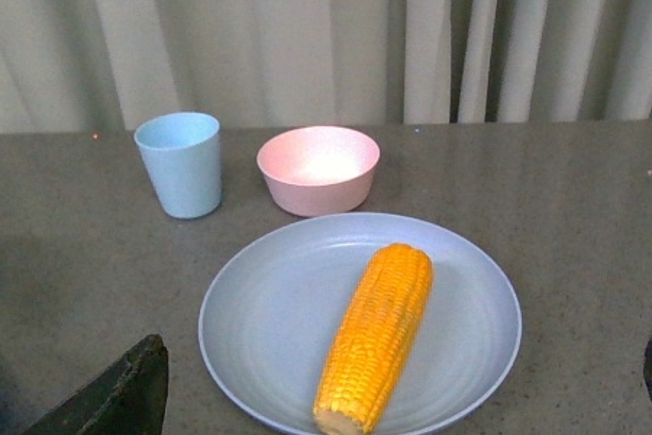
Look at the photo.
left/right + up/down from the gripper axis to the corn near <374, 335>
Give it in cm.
right: 0.2, down: 17.0
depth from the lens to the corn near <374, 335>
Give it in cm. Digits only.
35.4
